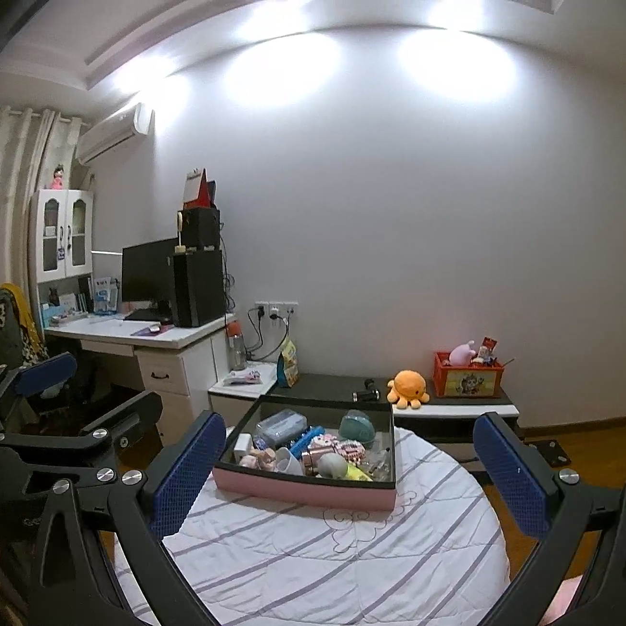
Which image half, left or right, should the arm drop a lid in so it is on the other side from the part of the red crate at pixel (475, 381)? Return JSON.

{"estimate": "left"}

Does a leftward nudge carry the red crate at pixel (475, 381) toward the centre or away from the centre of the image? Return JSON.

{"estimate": "toward the centre"}

